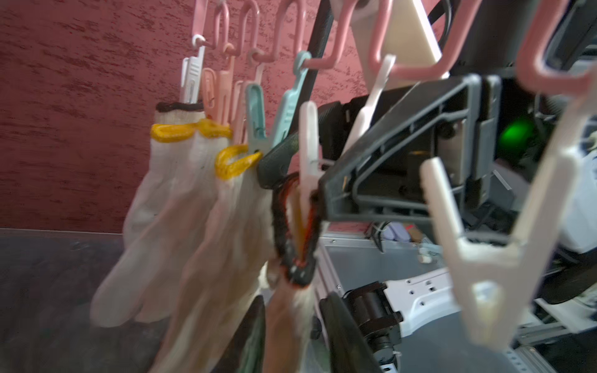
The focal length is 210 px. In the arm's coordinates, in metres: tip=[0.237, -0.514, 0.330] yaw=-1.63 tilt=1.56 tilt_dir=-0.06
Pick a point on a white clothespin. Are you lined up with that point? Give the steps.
White clothespin: at (307, 145)
Spot straight below the gripper: (296, 303)
Error right in the picture ≈ -0.013 m, after correcting for the viewing angle (in raw pixels, the point is right of the landing spot)
Error up in the picture ≈ 0.025 m
Picture right, in the arm's axes = (cos(yaw), sin(yaw)) = (cos(-1.63), sin(-1.63)) = (-0.059, -0.998)
Picture up, in the arm's axes = (-sin(yaw), cos(yaw)) = (0.998, -0.059)
Move = error right × picture right + error up × picture up = -0.013 × (-0.059, -0.998) + 0.025 × (0.998, -0.059) = (0.026, 0.011) m
Goal = tip + move = (0.237, -0.514) + (0.026, 0.011) = (0.263, -0.503) m
Distance to move = √(0.026² + 0.011²) = 0.028 m
Lined up (within 0.02 m)? 0.028 ≥ 0.02, so no
